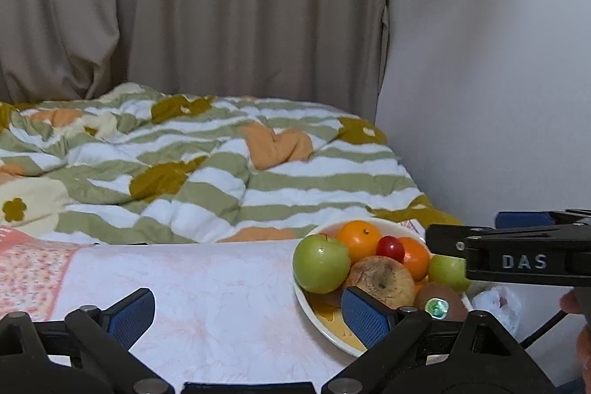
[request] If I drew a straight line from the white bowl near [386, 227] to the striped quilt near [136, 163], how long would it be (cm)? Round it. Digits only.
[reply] 65
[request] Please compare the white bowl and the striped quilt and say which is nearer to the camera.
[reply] white bowl
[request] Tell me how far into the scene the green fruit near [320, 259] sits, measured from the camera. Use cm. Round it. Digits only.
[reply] 29
